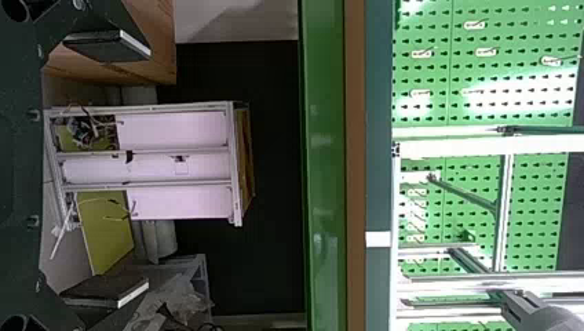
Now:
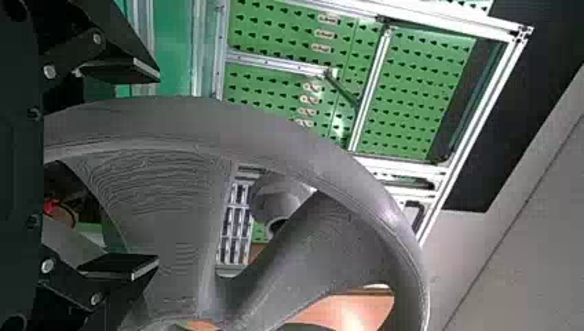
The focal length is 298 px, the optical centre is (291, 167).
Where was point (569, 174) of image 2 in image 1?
out of view
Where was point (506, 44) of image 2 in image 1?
out of view
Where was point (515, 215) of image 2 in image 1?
out of view
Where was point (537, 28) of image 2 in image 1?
out of view
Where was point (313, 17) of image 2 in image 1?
hidden
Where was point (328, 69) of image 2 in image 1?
[430, 173]
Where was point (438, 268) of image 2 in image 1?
out of view
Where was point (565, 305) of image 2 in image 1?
out of view
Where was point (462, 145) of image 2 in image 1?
out of view
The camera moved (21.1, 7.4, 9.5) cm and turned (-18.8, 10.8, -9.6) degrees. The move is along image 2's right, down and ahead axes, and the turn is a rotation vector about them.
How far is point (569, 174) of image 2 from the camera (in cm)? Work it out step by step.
Match in image 1: out of view, so can't triangulate
Estimated depth: about 158.6 cm
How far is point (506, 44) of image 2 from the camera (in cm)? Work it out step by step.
Match in image 1: out of view, so can't triangulate
Estimated depth: about 35.1 cm
